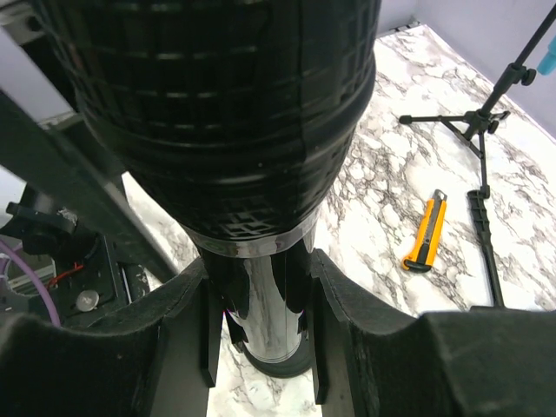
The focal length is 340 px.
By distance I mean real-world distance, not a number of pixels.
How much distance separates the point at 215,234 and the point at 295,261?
0.101ft

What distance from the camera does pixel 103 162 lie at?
17.7 centimetres

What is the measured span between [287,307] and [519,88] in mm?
716

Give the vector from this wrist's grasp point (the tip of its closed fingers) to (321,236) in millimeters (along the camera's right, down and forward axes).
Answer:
(66, 19, 358)

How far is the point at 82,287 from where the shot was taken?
0.468 meters

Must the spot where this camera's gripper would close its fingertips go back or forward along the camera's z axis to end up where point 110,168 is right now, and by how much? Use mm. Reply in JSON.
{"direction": "forward", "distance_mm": 34}

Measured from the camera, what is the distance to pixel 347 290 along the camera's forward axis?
3.62 inches

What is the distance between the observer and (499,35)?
62.1 centimetres

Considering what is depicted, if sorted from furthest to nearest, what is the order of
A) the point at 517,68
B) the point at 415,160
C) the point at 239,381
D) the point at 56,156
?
the point at 415,160 > the point at 517,68 > the point at 239,381 > the point at 56,156

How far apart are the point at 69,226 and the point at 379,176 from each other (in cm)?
44.8

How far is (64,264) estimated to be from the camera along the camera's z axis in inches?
18.71

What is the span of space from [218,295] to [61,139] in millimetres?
87

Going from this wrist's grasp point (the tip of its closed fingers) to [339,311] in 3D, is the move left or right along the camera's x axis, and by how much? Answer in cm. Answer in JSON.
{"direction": "right", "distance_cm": 2.0}

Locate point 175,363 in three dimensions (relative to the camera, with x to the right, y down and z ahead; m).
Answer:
(-0.023, 0.034, 0.075)

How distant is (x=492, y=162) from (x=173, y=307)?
625mm

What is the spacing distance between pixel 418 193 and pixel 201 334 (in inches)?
19.99

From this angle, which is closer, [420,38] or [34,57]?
[34,57]

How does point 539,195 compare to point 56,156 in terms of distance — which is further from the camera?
point 539,195

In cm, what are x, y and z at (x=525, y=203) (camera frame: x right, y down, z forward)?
(38.3, -1.0, 52.7)

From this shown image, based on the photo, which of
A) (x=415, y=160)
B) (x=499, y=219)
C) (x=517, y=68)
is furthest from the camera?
(x=415, y=160)

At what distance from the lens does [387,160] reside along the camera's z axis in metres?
0.573

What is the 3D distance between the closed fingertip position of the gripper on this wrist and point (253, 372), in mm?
326

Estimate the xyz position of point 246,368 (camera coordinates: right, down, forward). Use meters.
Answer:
(-0.042, 0.197, 0.421)

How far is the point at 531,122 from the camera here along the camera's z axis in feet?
1.998

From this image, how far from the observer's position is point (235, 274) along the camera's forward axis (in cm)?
10.1

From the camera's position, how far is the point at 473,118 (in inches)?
20.98
